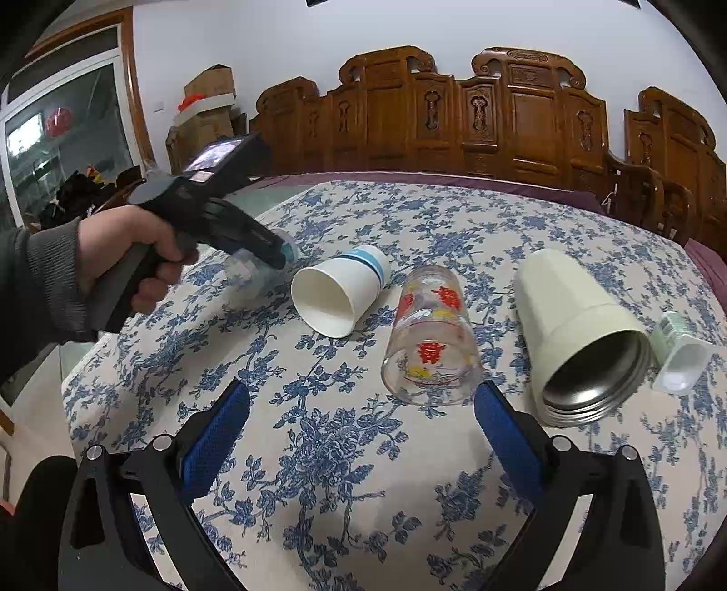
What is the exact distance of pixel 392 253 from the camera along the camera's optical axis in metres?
0.363

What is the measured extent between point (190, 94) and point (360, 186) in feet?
6.393

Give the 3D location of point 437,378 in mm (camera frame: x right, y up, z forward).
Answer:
(58, -55, 204)

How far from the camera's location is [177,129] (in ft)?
4.504

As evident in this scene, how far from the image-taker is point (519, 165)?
3.072ft

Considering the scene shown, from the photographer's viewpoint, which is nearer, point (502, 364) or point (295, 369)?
point (502, 364)

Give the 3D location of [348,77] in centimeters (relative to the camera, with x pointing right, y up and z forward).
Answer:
(-7.3, 121.0, 111.8)

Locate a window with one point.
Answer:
(59,132)

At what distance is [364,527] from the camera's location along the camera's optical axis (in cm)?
12.8

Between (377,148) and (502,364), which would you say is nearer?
(502,364)

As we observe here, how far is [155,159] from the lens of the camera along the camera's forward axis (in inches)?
57.60

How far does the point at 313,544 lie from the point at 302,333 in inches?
7.49

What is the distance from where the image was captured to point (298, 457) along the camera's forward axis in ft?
0.557

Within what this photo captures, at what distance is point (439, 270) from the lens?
0.229 meters

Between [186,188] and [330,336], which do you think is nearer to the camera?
[186,188]

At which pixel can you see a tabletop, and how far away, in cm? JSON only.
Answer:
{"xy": [346, 455], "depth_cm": 16.9}

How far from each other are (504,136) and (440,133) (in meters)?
0.294

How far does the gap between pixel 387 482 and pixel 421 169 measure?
4.258ft

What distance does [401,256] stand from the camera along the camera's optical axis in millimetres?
354
